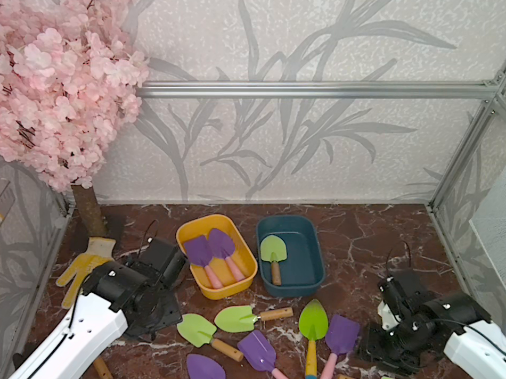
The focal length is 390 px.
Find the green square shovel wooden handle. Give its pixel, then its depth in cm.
(272, 249), 110.8 cm
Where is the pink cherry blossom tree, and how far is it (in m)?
(50, 79), 0.673 m
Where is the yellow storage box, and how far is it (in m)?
(221, 263), 1.085 m
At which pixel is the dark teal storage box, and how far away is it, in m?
(302, 273), 1.046 m
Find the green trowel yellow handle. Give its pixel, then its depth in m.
(312, 321), 0.969 m
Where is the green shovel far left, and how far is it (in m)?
(100, 367), 0.876 m
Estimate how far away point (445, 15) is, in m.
0.86
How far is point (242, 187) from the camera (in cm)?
123.1
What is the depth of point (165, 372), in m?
0.89
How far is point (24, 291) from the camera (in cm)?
106.1
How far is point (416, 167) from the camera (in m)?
1.19
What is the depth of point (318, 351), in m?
0.92
